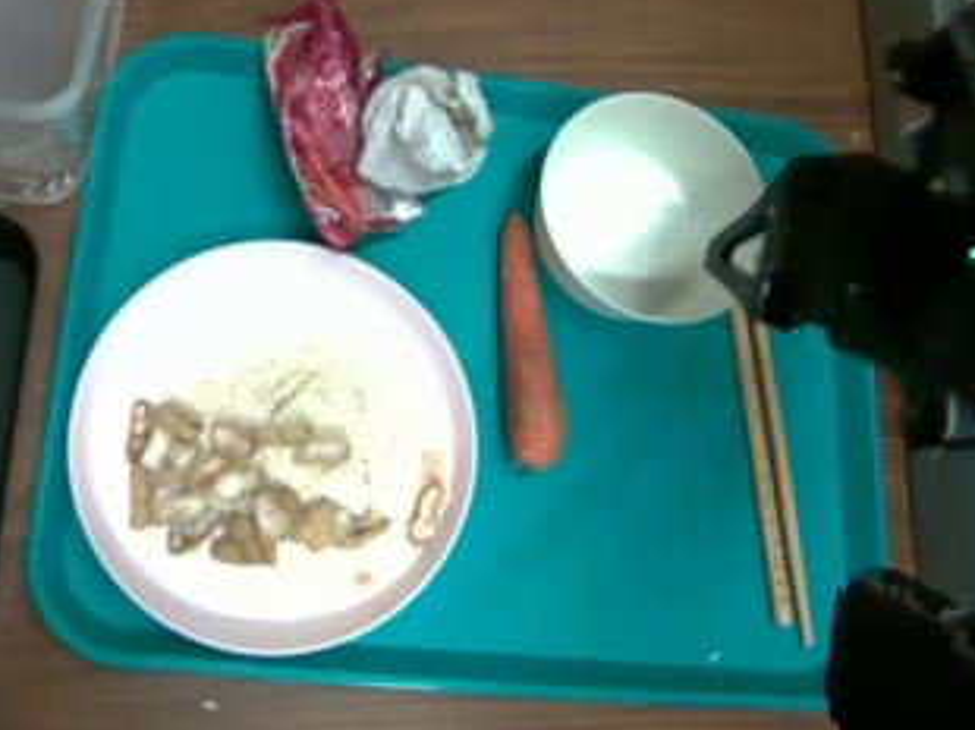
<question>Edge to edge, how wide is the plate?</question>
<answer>18.6 centimetres</answer>
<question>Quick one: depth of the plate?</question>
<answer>49.1 centimetres</answer>
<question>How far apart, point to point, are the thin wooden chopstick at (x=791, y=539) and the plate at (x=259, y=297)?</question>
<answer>29.3 centimetres</answer>
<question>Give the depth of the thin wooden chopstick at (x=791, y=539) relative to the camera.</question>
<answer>51.1 centimetres</answer>
